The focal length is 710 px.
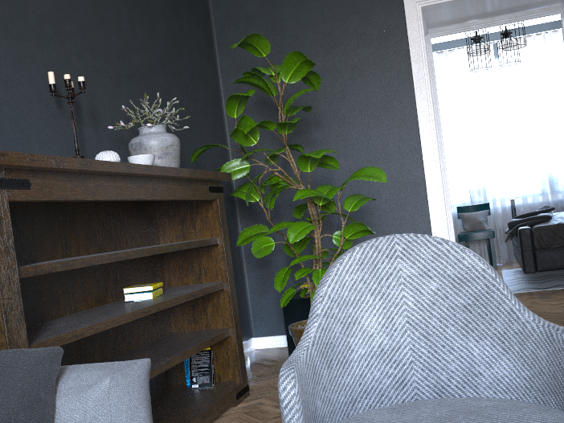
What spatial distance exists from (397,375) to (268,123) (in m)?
2.27

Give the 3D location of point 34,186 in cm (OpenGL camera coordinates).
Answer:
(-75, 7, -216)

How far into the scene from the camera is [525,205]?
8884 mm

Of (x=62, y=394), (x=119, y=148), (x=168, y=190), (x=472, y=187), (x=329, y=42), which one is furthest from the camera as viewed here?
(x=472, y=187)

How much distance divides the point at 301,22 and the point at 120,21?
1571 millimetres

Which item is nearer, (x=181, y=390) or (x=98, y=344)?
(x=98, y=344)

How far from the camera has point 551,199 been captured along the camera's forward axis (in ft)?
28.9

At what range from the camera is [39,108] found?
2.98m

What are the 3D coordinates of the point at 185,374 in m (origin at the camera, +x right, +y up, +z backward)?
(-0.52, -0.87, -3.77)

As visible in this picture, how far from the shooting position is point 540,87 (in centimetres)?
882

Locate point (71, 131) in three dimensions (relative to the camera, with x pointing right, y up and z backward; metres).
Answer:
(-0.94, 0.35, -3.19)

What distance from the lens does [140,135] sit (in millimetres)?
3343

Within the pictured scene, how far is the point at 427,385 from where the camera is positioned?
1722mm

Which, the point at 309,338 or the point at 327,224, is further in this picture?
the point at 327,224

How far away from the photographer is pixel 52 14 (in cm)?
318

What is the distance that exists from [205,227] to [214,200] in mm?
171

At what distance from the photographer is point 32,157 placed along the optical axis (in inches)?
82.5

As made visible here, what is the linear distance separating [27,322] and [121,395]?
1197 mm

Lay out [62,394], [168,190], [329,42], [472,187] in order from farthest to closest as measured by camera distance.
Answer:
1. [472,187]
2. [329,42]
3. [168,190]
4. [62,394]

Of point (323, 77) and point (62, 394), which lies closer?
point (62, 394)

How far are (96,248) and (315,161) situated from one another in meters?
1.30

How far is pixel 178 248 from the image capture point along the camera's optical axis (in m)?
3.18

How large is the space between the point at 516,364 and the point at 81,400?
0.98m
